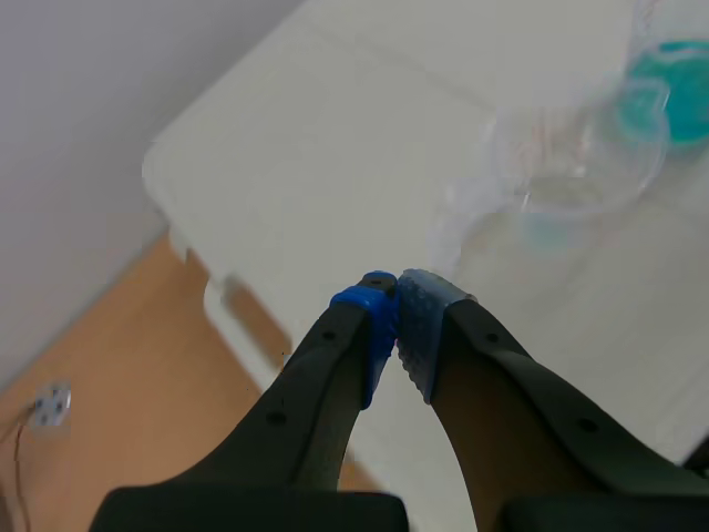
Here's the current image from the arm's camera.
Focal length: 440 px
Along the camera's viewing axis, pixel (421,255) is 33.5 cm out.
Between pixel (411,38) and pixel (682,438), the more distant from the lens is pixel (411,38).
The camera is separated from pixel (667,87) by 30.0 cm.
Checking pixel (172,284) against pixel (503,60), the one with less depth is pixel (503,60).
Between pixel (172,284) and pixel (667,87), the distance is 65.8 cm.
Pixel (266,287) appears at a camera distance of 37.1 cm.
